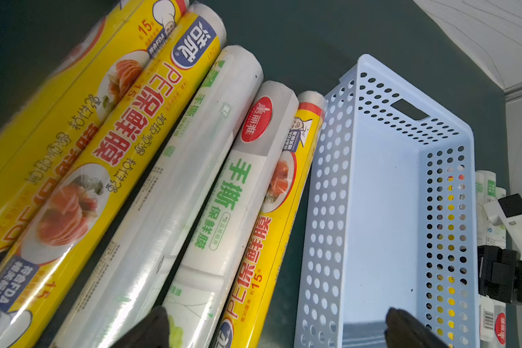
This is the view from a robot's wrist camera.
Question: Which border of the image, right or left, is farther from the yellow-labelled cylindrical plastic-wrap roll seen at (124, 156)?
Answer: Right.

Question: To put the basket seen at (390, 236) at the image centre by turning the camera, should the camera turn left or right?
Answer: Right.

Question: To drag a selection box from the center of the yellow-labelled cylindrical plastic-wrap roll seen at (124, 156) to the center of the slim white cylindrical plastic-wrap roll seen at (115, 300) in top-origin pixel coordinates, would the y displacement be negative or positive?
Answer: Positive.

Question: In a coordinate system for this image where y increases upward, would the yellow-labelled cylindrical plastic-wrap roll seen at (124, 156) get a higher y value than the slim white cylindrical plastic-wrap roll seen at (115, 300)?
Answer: Yes.

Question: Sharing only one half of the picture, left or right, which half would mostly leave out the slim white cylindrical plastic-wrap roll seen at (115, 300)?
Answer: Right.

